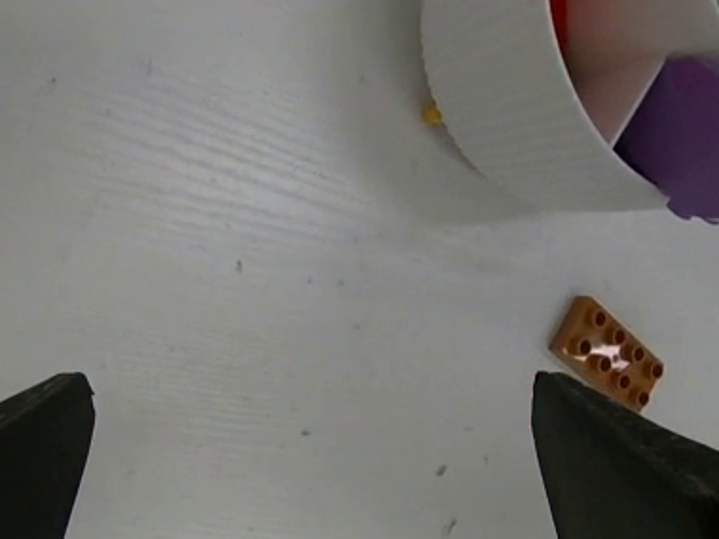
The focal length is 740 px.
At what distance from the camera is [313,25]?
301 mm

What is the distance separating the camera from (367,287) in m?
0.314

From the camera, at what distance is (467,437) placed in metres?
0.338

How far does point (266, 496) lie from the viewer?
0.293m

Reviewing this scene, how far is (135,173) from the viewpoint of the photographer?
26.9 cm

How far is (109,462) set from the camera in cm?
26.5

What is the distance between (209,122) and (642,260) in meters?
0.233

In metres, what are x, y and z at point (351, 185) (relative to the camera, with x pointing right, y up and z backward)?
(-0.003, 0.035, -0.310)

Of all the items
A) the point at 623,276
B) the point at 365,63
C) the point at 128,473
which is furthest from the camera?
the point at 623,276

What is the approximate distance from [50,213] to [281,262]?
0.088m

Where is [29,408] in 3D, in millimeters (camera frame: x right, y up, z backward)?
(-55, -23, -120)

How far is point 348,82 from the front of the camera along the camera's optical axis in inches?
12.14

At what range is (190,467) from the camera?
0.916 ft

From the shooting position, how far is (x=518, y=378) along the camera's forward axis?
0.351 meters

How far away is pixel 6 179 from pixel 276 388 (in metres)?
0.125

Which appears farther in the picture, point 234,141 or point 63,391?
point 234,141

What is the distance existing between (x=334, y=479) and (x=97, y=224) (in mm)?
140

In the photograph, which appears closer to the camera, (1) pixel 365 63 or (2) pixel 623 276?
(1) pixel 365 63

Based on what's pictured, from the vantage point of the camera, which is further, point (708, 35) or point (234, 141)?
point (234, 141)

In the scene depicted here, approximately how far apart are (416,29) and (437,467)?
0.629 feet

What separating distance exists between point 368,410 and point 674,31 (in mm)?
182

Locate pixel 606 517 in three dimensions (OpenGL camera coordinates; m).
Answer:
(0.037, -0.037, -0.110)

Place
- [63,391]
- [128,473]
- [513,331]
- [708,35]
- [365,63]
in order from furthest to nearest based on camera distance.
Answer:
[513,331]
[365,63]
[128,473]
[708,35]
[63,391]
